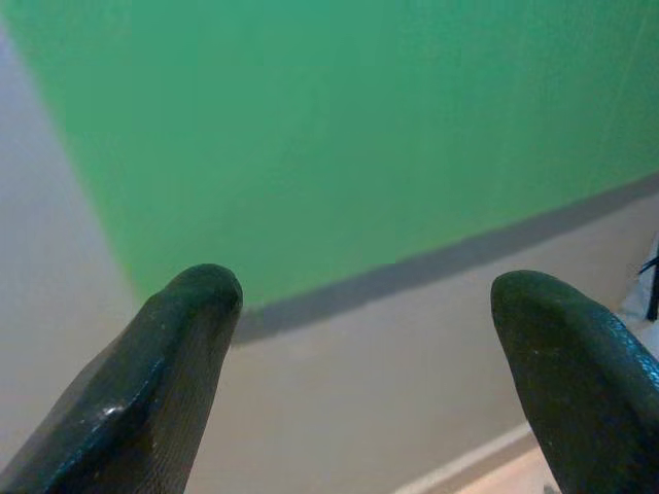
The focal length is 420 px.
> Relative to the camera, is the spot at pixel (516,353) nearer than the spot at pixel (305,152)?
yes
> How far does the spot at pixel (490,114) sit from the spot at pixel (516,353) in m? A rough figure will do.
~0.29 m
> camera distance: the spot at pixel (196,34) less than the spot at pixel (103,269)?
yes
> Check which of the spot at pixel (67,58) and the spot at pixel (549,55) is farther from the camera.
the spot at pixel (549,55)
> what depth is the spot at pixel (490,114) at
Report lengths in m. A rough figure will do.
~0.34 m
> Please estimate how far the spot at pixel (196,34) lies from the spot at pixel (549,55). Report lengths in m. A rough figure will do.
~0.26 m
